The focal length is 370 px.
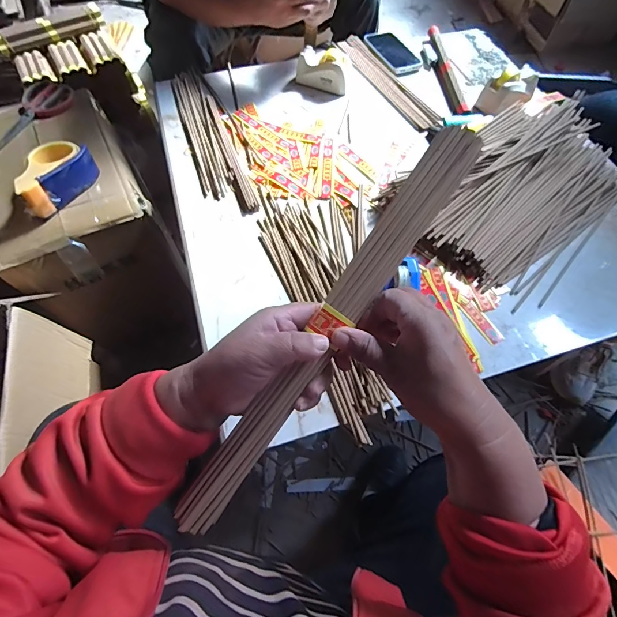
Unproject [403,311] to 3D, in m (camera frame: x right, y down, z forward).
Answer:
(0.065, 0.002, 0.253)

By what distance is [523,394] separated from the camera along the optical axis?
89.7 cm

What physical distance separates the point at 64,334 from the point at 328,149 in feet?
1.849

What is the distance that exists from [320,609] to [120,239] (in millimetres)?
652

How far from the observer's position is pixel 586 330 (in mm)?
524

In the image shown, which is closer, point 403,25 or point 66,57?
point 66,57

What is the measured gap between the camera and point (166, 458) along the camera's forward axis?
28.1 cm

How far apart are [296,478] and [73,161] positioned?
763 mm

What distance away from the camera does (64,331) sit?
2.050 ft

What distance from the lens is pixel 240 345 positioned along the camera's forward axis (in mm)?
260

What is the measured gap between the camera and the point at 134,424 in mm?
271

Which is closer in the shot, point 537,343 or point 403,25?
point 537,343

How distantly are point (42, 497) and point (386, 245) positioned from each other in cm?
30.0

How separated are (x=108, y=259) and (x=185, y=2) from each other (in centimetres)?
58.7

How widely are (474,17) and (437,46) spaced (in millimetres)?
1263

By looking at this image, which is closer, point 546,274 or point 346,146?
point 546,274

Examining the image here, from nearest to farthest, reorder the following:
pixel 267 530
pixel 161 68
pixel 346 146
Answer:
pixel 346 146, pixel 267 530, pixel 161 68

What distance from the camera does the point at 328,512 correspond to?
2.602ft

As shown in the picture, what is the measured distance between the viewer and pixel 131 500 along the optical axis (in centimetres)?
27.6

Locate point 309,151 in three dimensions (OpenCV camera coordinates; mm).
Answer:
(2, -288, 678)

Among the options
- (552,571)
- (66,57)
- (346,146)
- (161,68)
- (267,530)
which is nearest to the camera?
(552,571)

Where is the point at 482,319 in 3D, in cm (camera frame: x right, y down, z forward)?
(24.8, 1.5, 52.8)

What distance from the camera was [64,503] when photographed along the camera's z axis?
265 millimetres
